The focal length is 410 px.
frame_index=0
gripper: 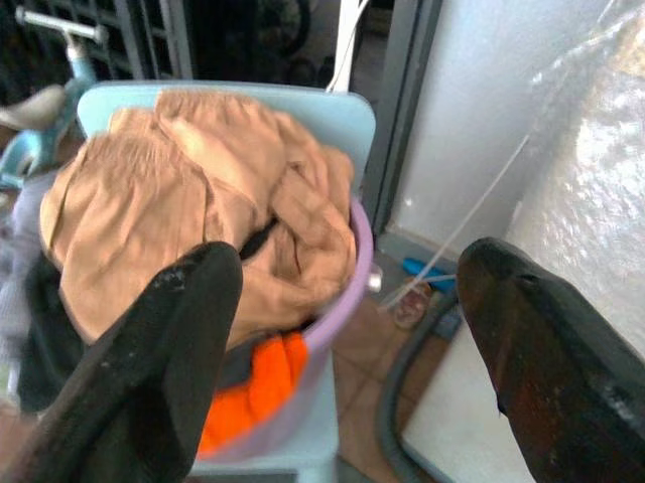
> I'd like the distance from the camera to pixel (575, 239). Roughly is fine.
Pixel (575, 239) sits about 32 cm away.
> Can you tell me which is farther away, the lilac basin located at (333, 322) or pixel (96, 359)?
The lilac basin located at (333, 322) is the farther one.
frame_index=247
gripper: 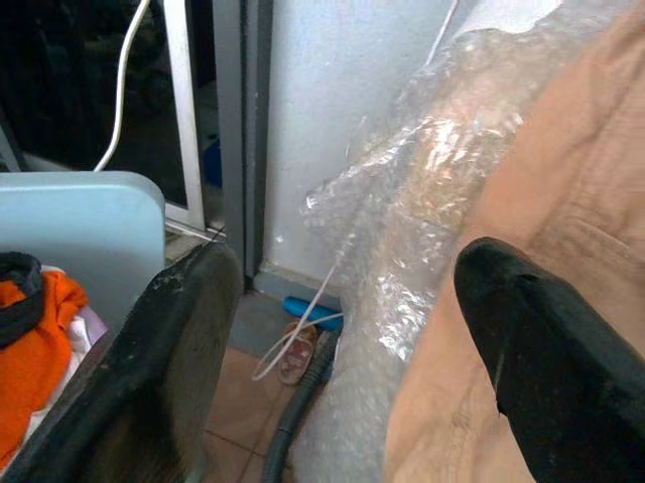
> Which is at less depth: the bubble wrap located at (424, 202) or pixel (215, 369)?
Pixel (215, 369) is the nearer one.
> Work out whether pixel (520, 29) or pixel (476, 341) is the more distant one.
That's pixel (520, 29).
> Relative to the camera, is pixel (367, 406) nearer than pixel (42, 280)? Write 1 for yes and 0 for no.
1
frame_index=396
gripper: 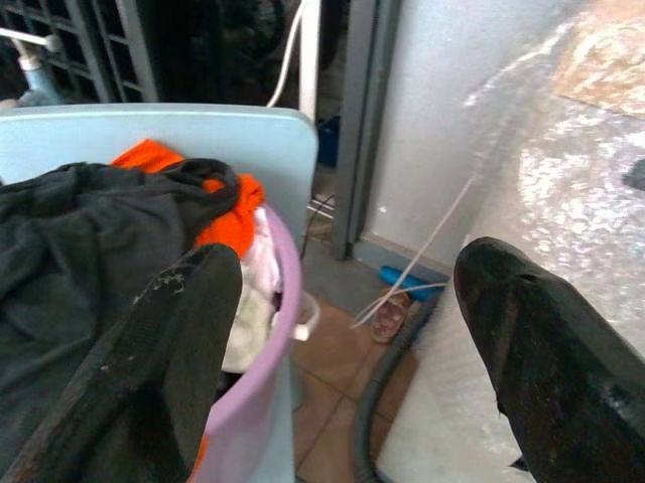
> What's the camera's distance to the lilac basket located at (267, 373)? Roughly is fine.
Looks like 29 cm.
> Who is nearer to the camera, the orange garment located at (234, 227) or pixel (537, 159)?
Pixel (537, 159) is nearer the lens.
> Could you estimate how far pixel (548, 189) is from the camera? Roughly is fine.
Looks like 24 cm.
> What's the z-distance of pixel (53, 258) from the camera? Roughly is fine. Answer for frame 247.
Depth: 36 cm.
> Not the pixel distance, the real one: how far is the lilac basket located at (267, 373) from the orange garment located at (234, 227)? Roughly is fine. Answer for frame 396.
I get 14 cm.
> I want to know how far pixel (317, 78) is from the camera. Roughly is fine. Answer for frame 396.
Depth: 99 cm.
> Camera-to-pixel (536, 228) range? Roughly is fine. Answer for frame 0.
About 34 cm from the camera.
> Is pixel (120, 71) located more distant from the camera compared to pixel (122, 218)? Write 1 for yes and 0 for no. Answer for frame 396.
1
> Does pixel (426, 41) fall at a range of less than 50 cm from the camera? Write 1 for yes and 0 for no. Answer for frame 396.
0
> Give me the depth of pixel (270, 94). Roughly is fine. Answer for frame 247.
Estimated at 74 cm.
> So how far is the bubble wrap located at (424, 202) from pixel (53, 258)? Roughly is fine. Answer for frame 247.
Best guess: 34 cm.
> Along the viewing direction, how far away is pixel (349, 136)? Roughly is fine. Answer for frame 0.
Pixel (349, 136) sits about 52 cm away.
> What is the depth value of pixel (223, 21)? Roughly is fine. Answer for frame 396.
About 101 cm.
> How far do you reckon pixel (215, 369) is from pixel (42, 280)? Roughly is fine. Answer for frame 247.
Estimated: 29 cm.
